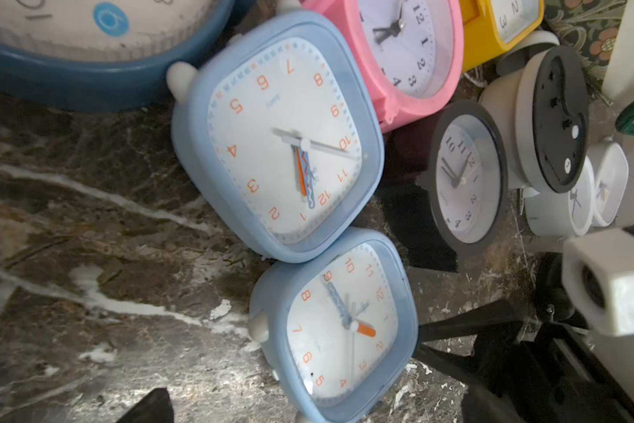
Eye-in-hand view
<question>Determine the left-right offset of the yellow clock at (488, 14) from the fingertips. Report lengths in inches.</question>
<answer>Right by 4.9 in.</answer>
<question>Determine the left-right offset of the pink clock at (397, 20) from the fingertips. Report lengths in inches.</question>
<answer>Right by 1.9 in.</answer>
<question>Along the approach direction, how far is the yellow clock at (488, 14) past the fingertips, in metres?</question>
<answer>0.195 m.</answer>
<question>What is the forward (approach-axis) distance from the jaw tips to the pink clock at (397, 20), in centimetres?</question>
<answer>15.3 cm.</answer>
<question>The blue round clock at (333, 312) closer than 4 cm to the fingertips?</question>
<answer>No.</answer>
